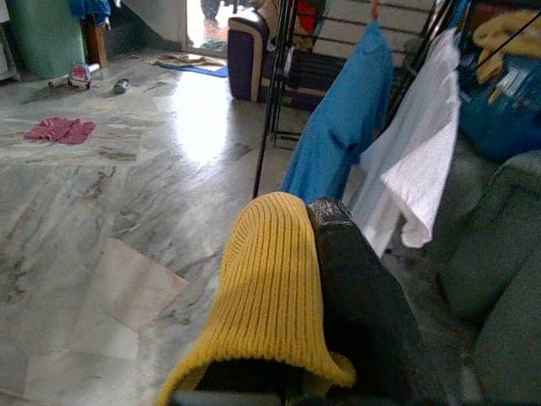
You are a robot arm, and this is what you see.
1. What margin of depth does the spot at pixel (135, 206) have over the spot at pixel (443, 309)? Use a full sentence.
From the viewpoint, the spot at pixel (135, 206) is farther than the spot at pixel (443, 309) by approximately 183 millimeters.
2. What margin of depth does the spot at pixel (67, 227) have over the spot at pixel (17, 266)? Use a full sentence.
From the viewpoint, the spot at pixel (67, 227) is farther than the spot at pixel (17, 266) by approximately 143 millimeters.
3. How far from the camera would you say the spot at pixel (472, 164) is? Use a full sentence.
The camera's distance to the spot at pixel (472, 164) comes out to 963 millimeters.
4. The spot at pixel (51, 263) is how far from the camera? Use a full sentence.
The picture puts the spot at pixel (51, 263) at a depth of 979 millimeters.
